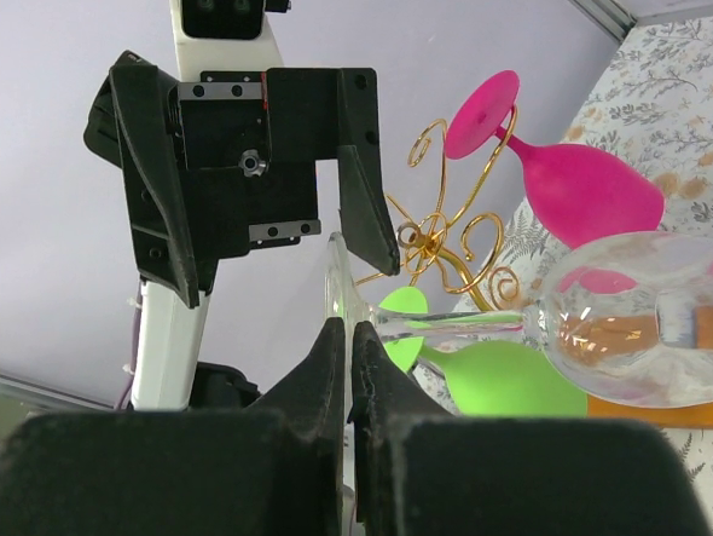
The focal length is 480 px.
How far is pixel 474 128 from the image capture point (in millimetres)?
357

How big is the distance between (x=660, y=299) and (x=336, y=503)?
153 mm

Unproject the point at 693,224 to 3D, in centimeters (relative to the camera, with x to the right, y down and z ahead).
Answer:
(39.1, -5.1, 54.6)

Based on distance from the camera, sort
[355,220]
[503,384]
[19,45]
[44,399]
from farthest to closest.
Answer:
[44,399], [19,45], [503,384], [355,220]

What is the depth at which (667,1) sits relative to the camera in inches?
28.20

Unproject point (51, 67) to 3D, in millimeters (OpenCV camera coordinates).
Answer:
(-431, -284, 658)

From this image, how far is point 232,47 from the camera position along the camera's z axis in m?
0.259

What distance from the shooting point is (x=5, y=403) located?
0.810m

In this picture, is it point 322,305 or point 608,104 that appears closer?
point 608,104

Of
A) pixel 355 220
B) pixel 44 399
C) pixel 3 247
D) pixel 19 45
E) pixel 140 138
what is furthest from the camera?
pixel 44 399

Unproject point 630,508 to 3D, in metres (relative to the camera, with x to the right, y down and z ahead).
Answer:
(0.017, 0.015, 0.029)

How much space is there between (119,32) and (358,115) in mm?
584

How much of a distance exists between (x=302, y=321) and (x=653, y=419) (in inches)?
22.77

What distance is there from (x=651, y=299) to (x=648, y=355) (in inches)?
0.76

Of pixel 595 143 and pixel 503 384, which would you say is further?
pixel 595 143

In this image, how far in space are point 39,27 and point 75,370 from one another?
0.547 meters

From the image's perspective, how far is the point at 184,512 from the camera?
2.9cm

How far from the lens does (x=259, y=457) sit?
0.103 feet

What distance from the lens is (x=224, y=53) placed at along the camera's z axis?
25.8 centimetres

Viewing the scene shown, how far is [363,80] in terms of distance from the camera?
0.875 feet

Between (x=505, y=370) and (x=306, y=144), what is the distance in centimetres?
22.1

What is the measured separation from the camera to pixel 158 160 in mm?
215

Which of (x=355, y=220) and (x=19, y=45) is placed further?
(x=19, y=45)
